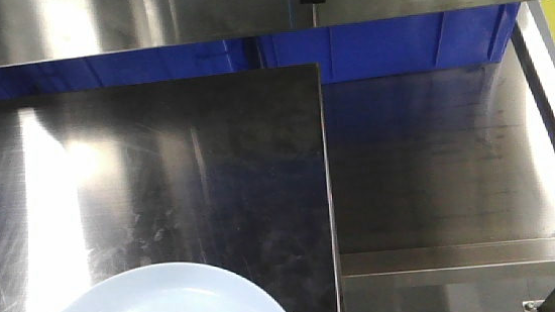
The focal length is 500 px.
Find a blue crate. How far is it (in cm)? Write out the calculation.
Position in the image: (465, 36)
Endpoints: (262, 63), (510, 31)
Size in pixels = sqrt((510 - 262)^2 + (63 - 31)^2) = 250 px
True size: about 45.7 cm
Distance = focal length * true size / size in pixels = 500 * 45.7 / 250 = 91.4 cm
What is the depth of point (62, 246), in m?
0.37
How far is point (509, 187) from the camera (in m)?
0.83
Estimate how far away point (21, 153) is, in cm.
42.4
